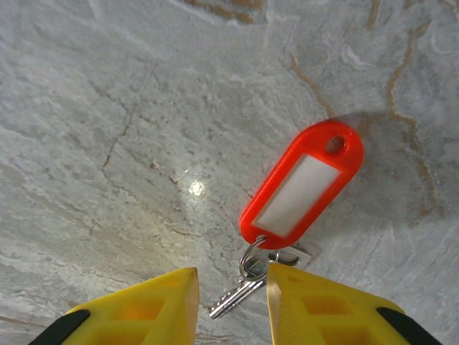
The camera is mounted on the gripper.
From the viewpoint of this photo, the red-tagged key near (324,157) is 7.9 centimetres away.
Lengthwise, the red-tagged key near (324,157) comes in at around 4.3 centimetres.
From where the picture was taken, the silver metal key near (292,256) is about 10.7 centimetres away.
